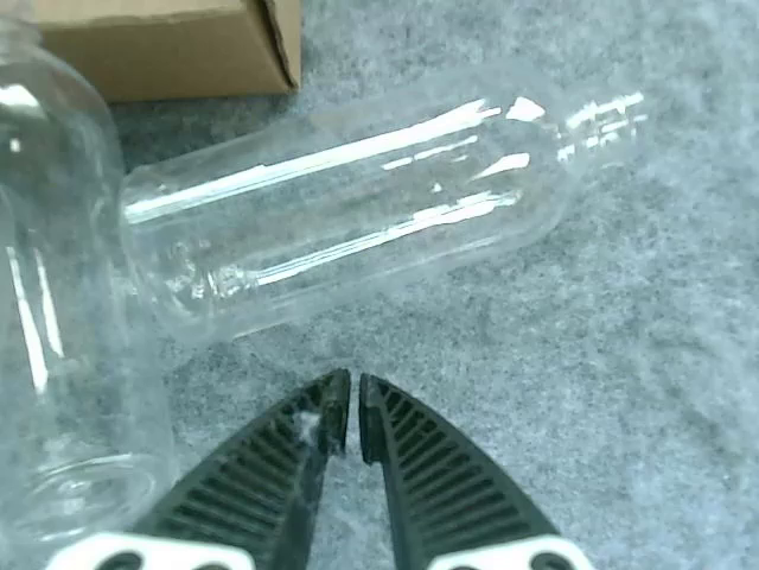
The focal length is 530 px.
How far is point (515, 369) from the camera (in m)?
0.135
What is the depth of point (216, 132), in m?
0.147
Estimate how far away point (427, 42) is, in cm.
14.8
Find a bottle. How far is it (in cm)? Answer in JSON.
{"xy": [254, 232], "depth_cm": 14.3}
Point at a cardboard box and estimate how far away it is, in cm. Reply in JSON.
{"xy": [140, 50], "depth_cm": 11.9}
